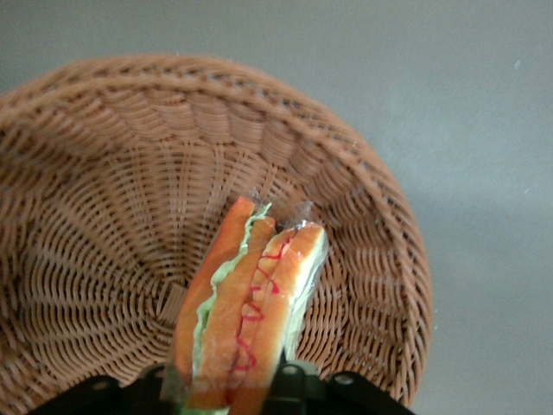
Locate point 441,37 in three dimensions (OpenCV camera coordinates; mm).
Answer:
(106, -113, 217)

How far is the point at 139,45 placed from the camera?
203 millimetres

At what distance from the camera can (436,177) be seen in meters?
0.23

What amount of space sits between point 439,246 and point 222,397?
0.625 ft

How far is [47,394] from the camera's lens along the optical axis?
0.22m

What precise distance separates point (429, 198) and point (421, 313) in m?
0.09

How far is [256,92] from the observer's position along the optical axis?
6.51 inches

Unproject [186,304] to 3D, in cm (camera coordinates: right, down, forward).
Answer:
(-3.6, 3.6, 13.1)

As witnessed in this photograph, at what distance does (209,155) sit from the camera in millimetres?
205

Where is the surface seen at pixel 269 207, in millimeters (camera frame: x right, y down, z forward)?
(-6, -2, 207)

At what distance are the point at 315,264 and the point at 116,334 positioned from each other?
143mm

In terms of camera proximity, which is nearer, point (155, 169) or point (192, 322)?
point (192, 322)

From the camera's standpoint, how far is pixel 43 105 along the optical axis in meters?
0.17

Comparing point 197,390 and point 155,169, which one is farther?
point 155,169

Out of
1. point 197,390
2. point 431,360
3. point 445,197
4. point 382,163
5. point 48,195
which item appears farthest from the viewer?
point 431,360

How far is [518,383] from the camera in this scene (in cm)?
26.5

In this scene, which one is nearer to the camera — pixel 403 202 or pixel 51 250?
pixel 403 202

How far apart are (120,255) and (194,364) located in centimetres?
12.3

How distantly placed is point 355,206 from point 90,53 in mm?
183

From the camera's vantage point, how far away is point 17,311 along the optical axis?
0.21 meters

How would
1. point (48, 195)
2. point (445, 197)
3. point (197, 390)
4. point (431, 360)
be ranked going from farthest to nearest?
1. point (431, 360)
2. point (445, 197)
3. point (48, 195)
4. point (197, 390)

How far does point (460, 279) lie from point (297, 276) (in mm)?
160

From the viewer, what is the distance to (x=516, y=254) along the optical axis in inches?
9.71
